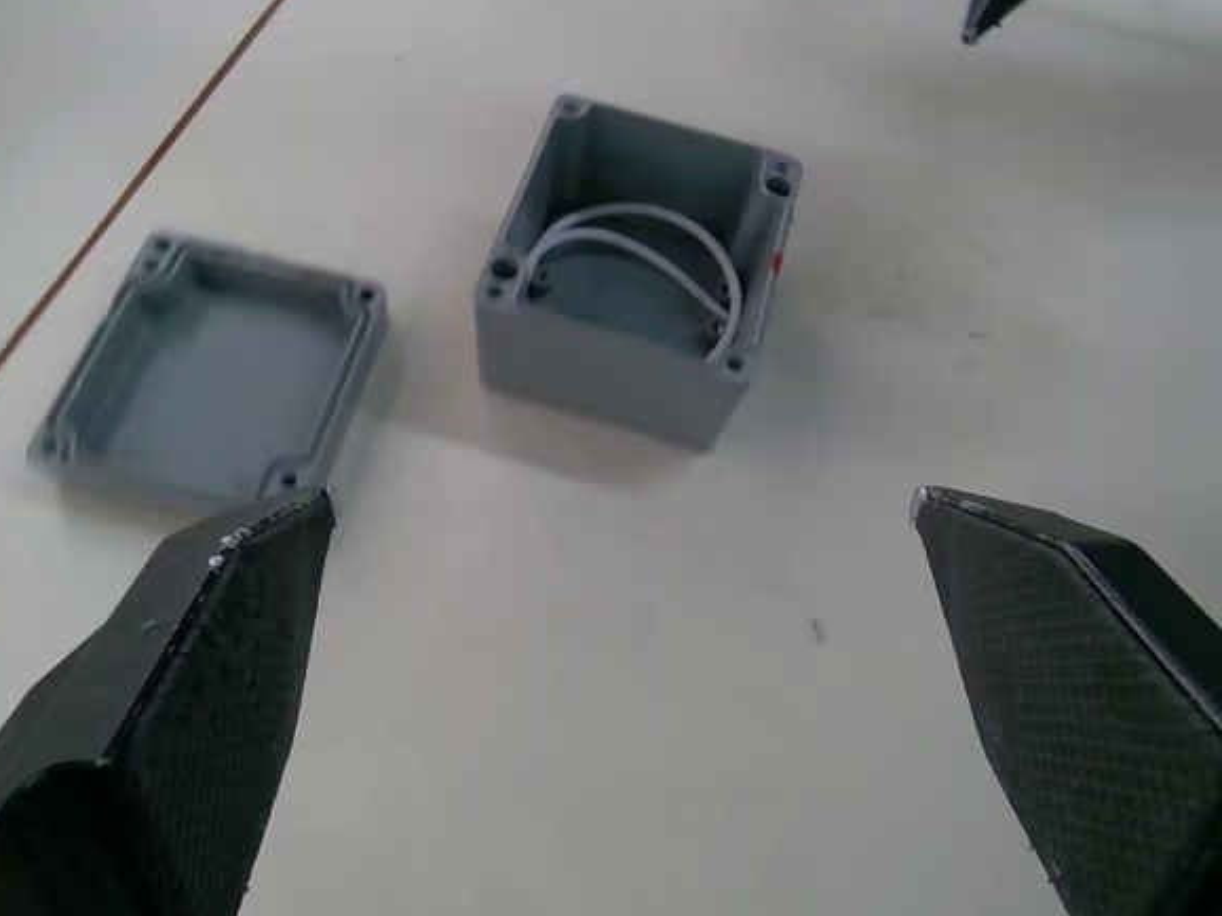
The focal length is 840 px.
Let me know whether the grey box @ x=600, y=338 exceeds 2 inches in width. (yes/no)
yes
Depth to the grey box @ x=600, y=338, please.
200 millimetres or so.
